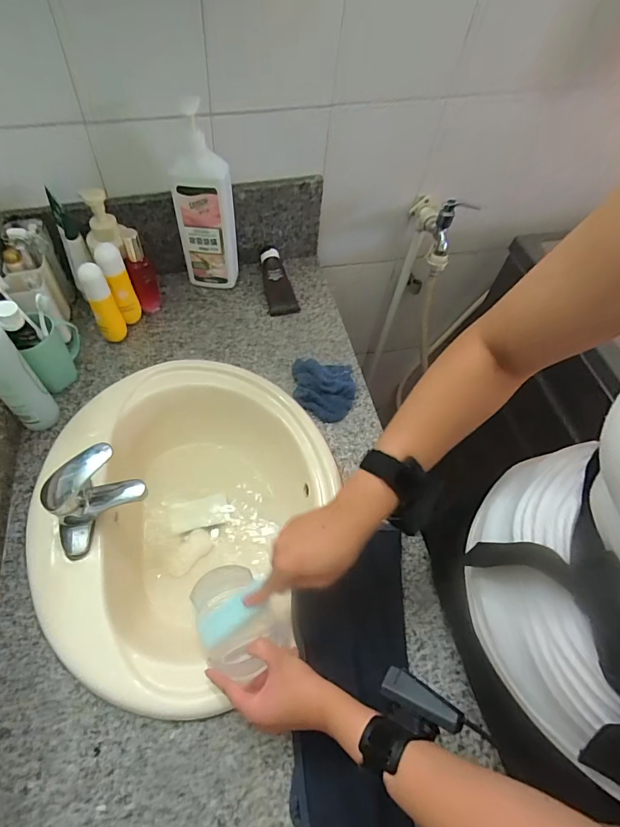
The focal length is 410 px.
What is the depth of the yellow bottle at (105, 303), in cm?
71.9
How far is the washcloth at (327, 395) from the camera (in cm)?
70.3
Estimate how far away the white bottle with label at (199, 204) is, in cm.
75.1
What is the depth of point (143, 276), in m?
0.735
